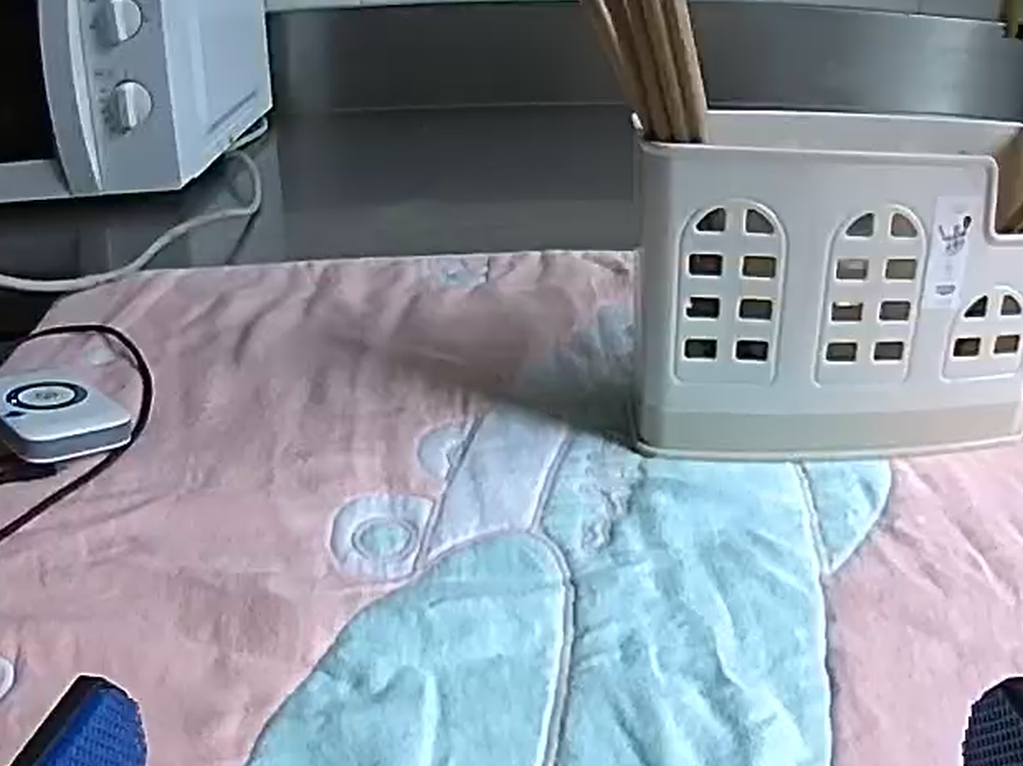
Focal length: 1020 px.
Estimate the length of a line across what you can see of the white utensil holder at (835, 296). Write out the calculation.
True size ≈ 15.7 cm
Opposite edges: (850, 114), (850, 454)
Size in pixels = 454 − 114 = 340 px
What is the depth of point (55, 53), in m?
0.751
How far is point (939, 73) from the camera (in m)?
1.137
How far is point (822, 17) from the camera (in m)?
1.110
